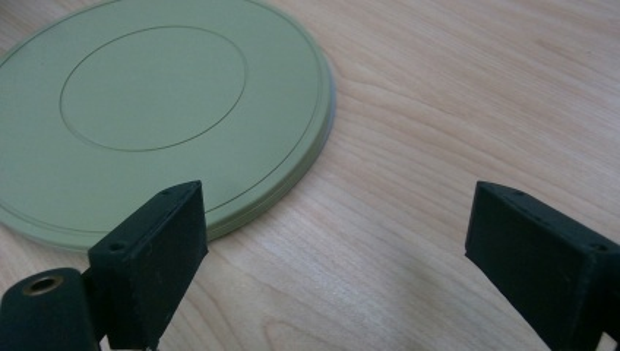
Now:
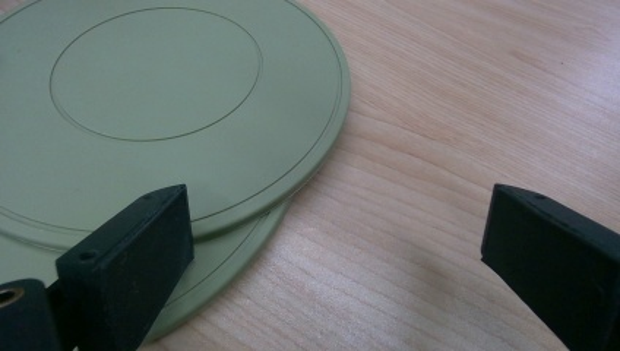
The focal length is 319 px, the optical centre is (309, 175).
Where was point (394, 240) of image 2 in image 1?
[403, 191]
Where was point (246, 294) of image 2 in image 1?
[276, 220]
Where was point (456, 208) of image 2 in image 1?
[464, 170]
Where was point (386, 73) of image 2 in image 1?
[412, 56]
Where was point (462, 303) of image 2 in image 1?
[459, 245]
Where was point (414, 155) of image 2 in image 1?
[430, 125]
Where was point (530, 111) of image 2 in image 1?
[547, 94]
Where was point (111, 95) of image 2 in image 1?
[181, 62]
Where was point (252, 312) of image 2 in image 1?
[280, 233]
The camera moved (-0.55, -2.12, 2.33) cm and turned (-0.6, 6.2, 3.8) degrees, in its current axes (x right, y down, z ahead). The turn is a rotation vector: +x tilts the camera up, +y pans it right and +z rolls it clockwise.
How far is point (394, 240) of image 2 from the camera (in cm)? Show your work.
Same point in image 1: (403, 191)
Lens distortion: small
Corrected for the turn = (403, 191) rotated by (0.6, -6.2, -3.8) degrees = (367, 182)
Shift in y = 182 - 240 = -58 px
Pixels from centre = 182 - 175 = 7 px
Depth = (focal length * move down - pixels from centre * move ahead) / shift = (319 * (-2.12) - 7 * 2.33) / (-58) = (-676.28 - 16.31) / (-58) = -692.59 / (-58) = 11.9 cm
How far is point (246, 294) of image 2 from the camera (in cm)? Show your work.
Same point in image 1: (276, 220)
Lens distortion: small
Corrected for the turn = (276, 220) rotated by (0.6, -6.2, -3.8) degrees = (244, 221)
Shift in y = 221 - 294 = -73 px
Pixels from centre = 221 - 175 = 46 px
Depth = (focal length * move down - pixels from centre * move ahead) / shift = (319 * (-2.12) - 46 * 2.33) / (-73) = (-676.28 - 107.18) / (-73) = -783.46 / (-73) = 10.7 cm
